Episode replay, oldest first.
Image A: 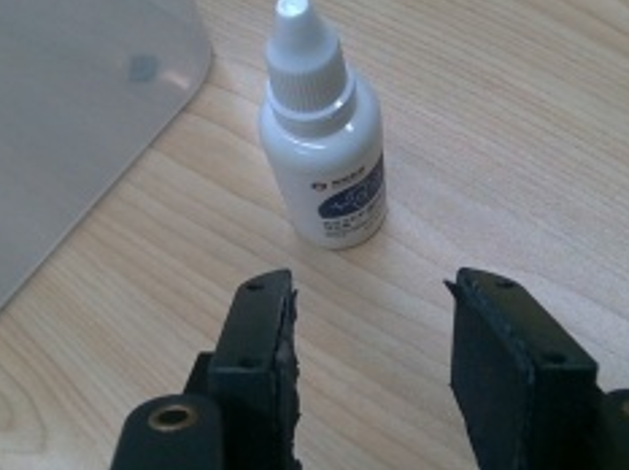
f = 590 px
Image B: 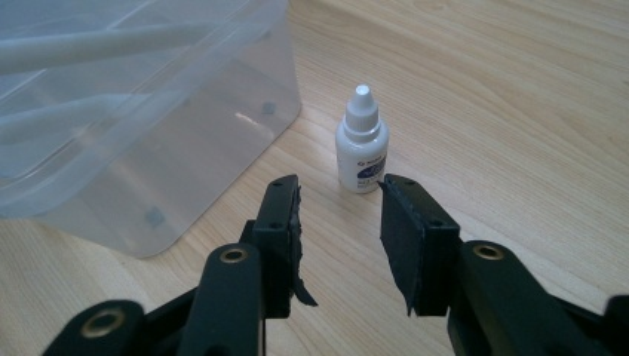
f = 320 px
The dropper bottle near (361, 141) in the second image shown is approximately 3 centimeters in width.
